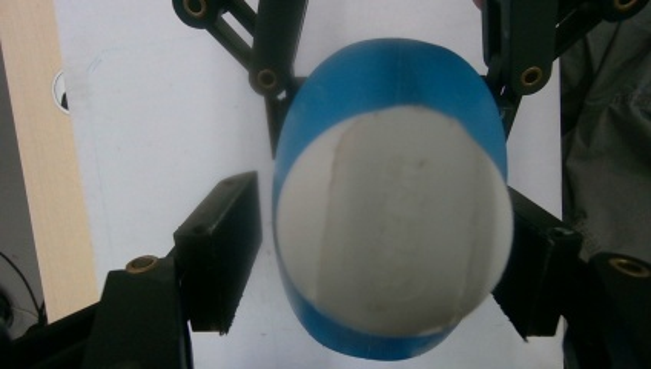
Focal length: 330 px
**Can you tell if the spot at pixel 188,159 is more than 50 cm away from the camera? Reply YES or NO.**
NO

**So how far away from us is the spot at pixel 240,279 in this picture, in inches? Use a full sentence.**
The spot at pixel 240,279 has a depth from the camera of 3.3 in.

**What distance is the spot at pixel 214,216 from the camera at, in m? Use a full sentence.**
The estimated depth of the spot at pixel 214,216 from the camera is 0.076 m.

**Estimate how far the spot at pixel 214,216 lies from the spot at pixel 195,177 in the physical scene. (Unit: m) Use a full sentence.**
Going straight from the spot at pixel 195,177 to the spot at pixel 214,216 covers 0.304 m.

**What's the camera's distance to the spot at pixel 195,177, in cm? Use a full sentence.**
Seen from the camera, the spot at pixel 195,177 lies at a depth of 35.7 cm.

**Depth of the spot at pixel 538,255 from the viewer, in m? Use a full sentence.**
The spot at pixel 538,255 lies at roughly 0.073 m from the camera.

